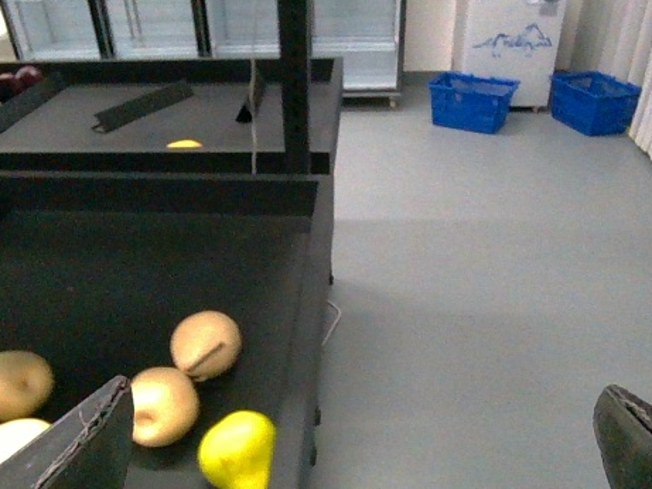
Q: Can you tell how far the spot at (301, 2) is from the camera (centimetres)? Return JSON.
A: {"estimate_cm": 85.3}
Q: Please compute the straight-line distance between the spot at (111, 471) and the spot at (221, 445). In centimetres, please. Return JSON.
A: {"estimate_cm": 45.7}
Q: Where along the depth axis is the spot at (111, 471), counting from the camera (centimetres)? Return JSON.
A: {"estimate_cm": 8.6}
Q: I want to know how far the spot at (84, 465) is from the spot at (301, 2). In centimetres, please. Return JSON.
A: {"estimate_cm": 86.7}
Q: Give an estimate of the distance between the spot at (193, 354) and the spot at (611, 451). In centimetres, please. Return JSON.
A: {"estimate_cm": 57.4}
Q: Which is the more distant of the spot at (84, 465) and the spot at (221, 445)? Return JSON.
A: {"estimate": "spot at (221, 445)"}
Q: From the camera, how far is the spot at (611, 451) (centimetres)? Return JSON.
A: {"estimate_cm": 9.4}
